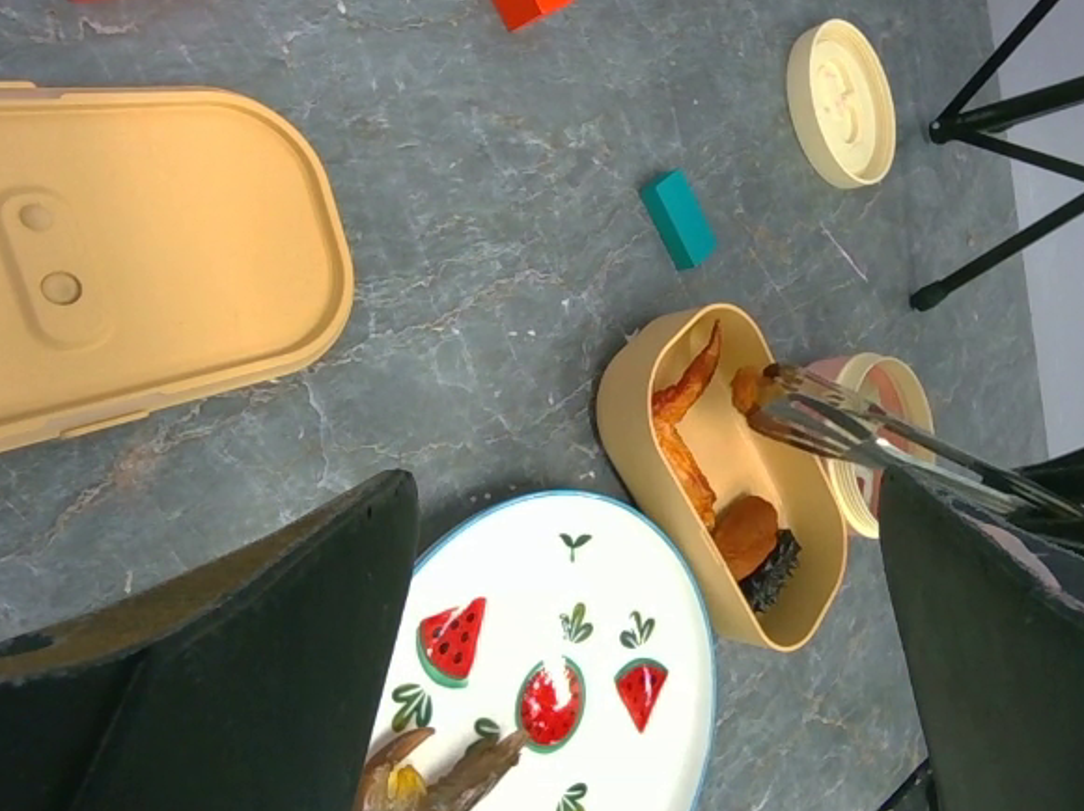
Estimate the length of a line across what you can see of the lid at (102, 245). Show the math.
Actual size ≈ 10.4 cm
Opposite edges: (102, 90), (102, 427)
Size in the image = 427 - 90 = 337 px
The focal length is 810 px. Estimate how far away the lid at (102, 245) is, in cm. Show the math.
Depth = focal length * actual size / size in the image = 810 * 10.4 / 337 = 25.0 cm
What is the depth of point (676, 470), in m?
0.40
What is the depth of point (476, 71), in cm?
36.4
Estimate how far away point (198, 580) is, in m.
0.09
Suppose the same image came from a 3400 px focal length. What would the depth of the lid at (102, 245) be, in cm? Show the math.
Depth = focal length * actual size / size in the image = 3400 * 10.4 / 337 = 104.9 cm
